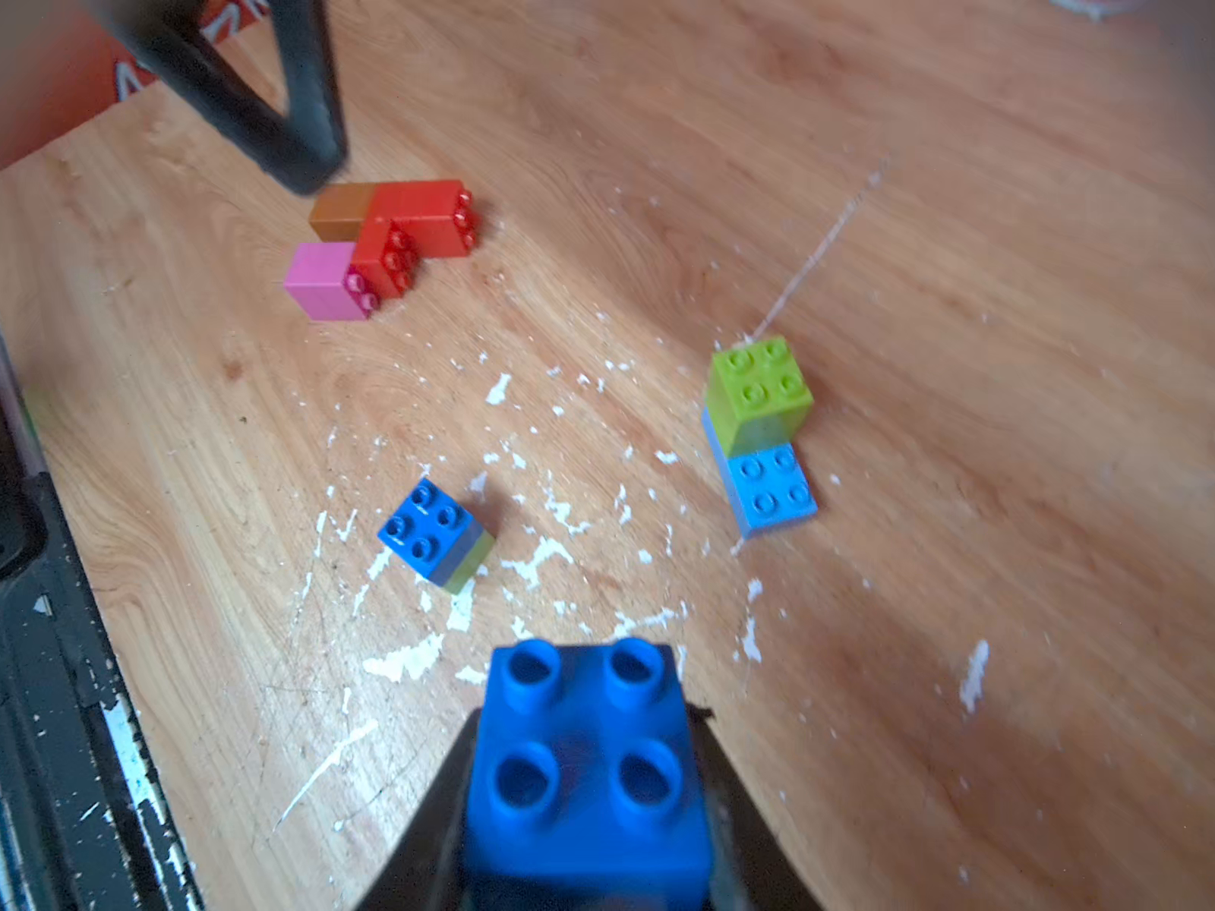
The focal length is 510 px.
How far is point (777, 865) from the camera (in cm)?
6.1
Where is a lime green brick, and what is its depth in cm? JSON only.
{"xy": [758, 396], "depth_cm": 21.2}
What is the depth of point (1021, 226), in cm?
29.9
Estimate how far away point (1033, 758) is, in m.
0.200
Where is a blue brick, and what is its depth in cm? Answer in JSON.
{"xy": [768, 488], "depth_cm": 23.2}
